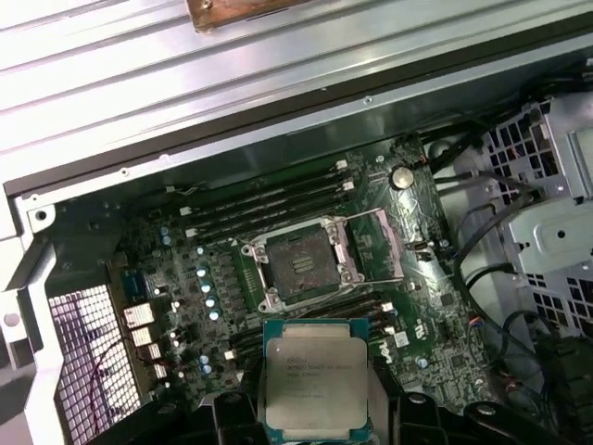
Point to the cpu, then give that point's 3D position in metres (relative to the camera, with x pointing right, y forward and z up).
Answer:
[315, 384], at (0.008, 0.153, -0.065)

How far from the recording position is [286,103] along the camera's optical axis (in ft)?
0.65

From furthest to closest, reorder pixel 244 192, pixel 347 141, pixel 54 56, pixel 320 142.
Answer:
1. pixel 54 56
2. pixel 244 192
3. pixel 347 141
4. pixel 320 142

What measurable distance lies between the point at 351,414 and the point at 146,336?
223mm

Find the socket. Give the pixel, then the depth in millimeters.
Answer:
(301, 264), 344 millimeters

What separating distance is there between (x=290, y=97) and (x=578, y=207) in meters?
0.23

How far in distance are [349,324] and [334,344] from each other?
1.2 cm

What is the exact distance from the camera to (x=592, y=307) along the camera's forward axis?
283 millimetres

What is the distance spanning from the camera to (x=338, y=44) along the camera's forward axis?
375 mm

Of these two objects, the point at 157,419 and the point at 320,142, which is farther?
the point at 320,142

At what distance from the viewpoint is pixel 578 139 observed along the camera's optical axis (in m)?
0.27

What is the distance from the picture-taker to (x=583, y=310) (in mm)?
294

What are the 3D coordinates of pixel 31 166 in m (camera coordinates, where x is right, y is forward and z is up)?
(-0.265, 0.363, 0.061)

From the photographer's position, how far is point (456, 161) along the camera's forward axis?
0.37 metres

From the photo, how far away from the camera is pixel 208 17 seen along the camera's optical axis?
36.3 centimetres

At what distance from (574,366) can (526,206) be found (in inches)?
4.92

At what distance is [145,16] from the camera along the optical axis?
37.2 centimetres

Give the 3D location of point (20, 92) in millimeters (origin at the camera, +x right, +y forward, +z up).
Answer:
(-276, 365, 136)

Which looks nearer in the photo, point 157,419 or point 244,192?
point 157,419
